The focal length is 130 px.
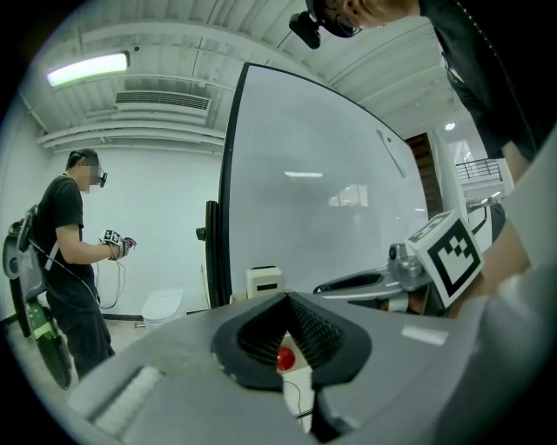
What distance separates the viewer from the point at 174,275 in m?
1.570

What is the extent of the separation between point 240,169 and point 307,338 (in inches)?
10.84

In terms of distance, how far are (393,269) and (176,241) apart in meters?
2.277

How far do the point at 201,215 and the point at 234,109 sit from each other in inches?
76.27

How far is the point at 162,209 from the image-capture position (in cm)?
158.4

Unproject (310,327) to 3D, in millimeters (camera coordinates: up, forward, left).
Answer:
(-68, 73, -19)

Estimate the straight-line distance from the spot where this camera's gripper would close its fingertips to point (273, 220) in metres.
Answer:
0.161

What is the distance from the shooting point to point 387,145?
491mm

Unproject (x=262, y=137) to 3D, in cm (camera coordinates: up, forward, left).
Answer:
(20.1, 26.9, 4.3)

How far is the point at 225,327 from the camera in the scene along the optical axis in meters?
0.053

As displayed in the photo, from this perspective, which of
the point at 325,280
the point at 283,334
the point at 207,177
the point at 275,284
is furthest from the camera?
the point at 207,177

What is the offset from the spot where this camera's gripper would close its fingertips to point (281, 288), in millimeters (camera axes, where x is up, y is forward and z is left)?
(-45, 78, 7)

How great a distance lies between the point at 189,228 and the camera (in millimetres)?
1743

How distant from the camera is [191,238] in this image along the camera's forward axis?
1741mm

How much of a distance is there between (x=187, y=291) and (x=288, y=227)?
87.05 inches

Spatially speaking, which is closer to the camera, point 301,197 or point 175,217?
point 301,197

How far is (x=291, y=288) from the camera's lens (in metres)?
0.253

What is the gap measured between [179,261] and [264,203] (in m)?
2.095

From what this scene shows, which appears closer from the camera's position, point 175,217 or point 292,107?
point 292,107

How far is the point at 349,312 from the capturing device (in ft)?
0.210

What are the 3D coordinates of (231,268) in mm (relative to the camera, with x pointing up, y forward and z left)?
(-80, 220, 89)

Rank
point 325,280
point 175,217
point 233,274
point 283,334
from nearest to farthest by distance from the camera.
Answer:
1. point 283,334
2. point 233,274
3. point 325,280
4. point 175,217

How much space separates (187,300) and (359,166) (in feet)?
8.138

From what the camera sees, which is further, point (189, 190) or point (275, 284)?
point (189, 190)

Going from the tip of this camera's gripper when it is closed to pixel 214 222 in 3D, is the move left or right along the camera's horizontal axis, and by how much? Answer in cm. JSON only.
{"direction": "left", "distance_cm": 12.2}

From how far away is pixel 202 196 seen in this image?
1.860 m

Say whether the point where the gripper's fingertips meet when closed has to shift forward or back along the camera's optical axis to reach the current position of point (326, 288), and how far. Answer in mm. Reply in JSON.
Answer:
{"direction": "forward", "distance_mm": 62}
